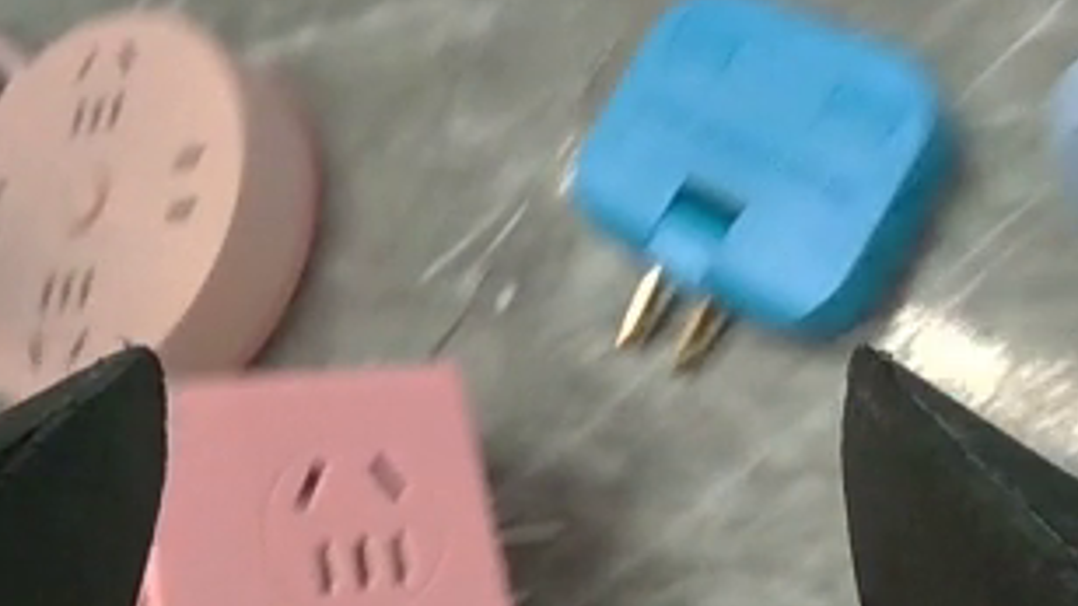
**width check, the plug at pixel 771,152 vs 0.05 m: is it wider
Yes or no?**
Yes

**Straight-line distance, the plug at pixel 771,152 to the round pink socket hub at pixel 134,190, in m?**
0.15 m

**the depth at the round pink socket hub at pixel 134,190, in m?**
0.32 m

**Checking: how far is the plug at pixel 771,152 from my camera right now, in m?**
0.26 m

